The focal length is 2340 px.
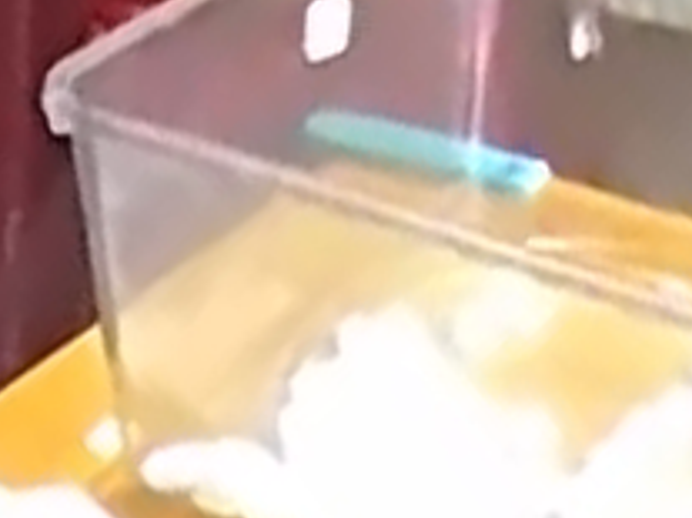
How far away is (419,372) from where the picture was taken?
794 millimetres

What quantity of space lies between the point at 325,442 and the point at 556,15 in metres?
0.564

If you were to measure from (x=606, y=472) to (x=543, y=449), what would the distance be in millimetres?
33

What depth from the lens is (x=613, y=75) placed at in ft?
4.182

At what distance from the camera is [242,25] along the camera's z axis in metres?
0.736

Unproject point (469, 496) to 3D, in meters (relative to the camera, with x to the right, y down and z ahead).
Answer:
(0.038, 0.074, 0.731)

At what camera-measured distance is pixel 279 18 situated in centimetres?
75.3

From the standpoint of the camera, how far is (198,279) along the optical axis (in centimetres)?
83.6

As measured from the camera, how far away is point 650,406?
76.9 centimetres

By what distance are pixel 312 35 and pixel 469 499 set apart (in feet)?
0.531

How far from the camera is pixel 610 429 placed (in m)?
0.762

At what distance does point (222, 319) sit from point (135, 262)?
7.0cm

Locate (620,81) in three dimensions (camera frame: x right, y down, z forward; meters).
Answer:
(0.147, -0.095, 1.280)

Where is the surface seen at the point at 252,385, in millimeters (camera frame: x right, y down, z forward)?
(-31, 42, 764)

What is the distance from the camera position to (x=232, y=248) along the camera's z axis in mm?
861

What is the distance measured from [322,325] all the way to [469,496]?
10.1cm

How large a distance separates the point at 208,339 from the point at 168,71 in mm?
109

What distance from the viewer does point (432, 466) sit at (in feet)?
2.437
